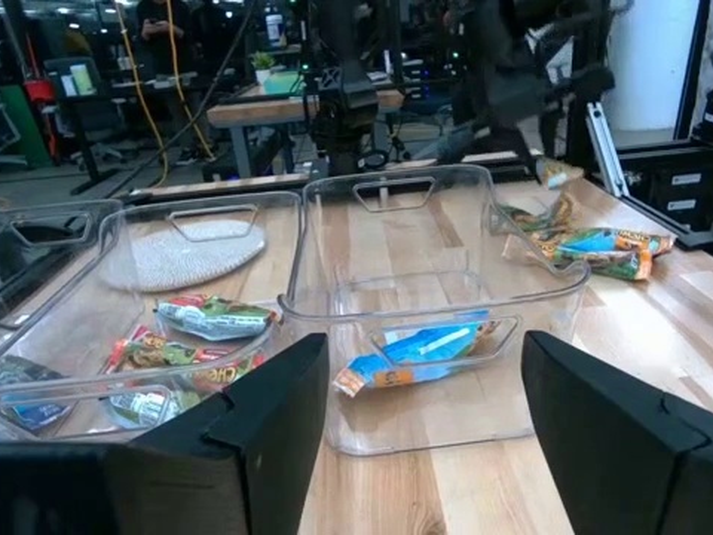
How far apart are point [661, 430] and point [312, 489] in real space, point to point? A rough figure will do. -> 25 centimetres
please estimate depth for point [581, 187]
A rough figure will do. -> 69 centimetres
Who's closer to the camera, point [697, 327] or point [141, 21]? -> point [697, 327]
If I'm looking through this camera, how far away is point [630, 245]? A rough figure will do. -> 47 centimetres
As seen in the photo, which lies farther from the camera: point [217, 312] or point [312, 489]? -> point [217, 312]
What's the z-distance of point [661, 430] from the camera? A rough figure will do. -> 6 centimetres
Point [630, 245] is how far from point [581, 187]? A rough figure will do. -> 25 centimetres
